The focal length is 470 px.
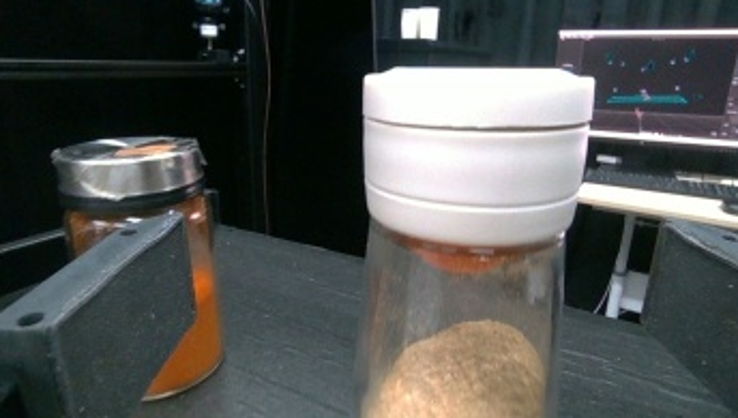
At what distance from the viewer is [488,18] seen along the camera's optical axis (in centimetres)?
184.0

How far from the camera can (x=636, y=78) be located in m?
1.39

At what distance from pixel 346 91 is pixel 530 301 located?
1.16 m

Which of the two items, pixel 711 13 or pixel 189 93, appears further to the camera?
pixel 711 13

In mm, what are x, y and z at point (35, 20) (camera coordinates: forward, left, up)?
(865, 625, 354)

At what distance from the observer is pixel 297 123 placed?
127.0cm

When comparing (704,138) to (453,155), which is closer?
(453,155)

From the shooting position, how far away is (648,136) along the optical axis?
55.60 inches

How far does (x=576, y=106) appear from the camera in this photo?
3.63 inches

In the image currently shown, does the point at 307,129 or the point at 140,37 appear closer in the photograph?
the point at 140,37

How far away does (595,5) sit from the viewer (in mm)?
1629

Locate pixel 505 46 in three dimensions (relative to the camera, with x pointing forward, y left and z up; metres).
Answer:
(1.821, -0.540, 0.646)

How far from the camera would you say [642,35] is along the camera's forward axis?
4.456 ft

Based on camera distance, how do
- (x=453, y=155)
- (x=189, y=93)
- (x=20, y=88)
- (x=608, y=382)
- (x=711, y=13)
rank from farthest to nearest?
(x=711, y=13) > (x=189, y=93) > (x=20, y=88) > (x=608, y=382) > (x=453, y=155)

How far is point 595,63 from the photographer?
4.705 feet

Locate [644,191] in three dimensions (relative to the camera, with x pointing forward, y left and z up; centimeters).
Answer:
(124.4, -74.4, 4.7)

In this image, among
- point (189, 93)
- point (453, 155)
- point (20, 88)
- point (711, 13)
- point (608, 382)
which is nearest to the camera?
point (453, 155)

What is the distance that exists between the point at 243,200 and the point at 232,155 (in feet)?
0.43

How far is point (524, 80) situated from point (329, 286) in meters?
0.21

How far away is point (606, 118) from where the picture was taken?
145.8cm

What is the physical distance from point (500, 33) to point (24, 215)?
166.2 cm

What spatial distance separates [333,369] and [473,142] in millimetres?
146

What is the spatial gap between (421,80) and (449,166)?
1.8 cm
